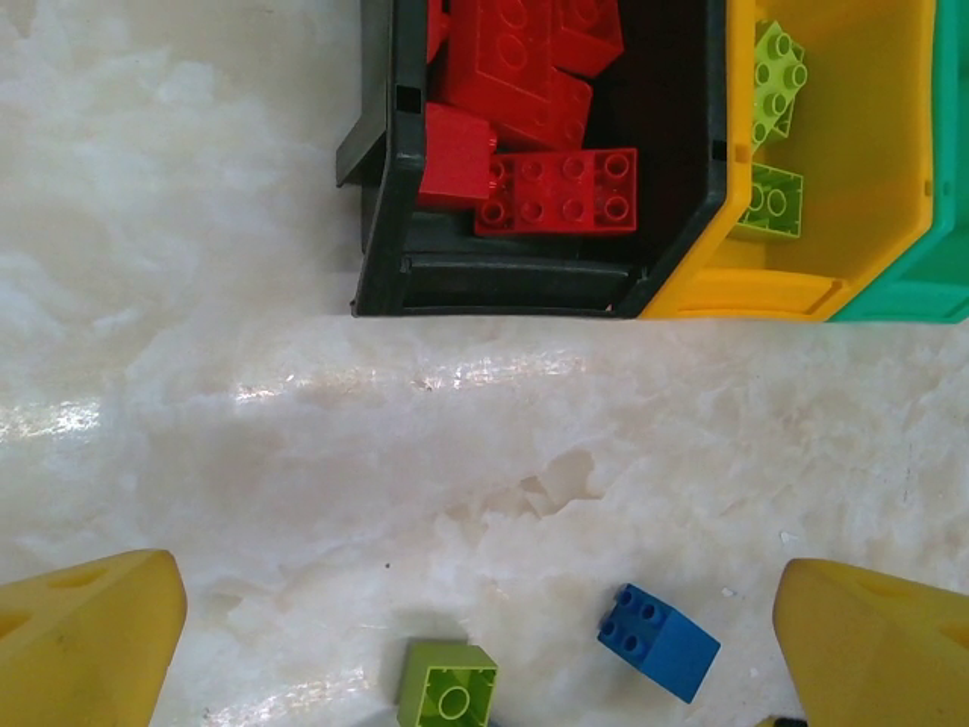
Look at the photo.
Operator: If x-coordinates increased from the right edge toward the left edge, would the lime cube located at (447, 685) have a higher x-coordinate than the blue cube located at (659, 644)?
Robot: Yes.
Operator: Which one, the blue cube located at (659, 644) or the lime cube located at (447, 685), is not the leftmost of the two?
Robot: The blue cube.
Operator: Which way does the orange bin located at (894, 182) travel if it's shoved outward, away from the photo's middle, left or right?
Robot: Right.
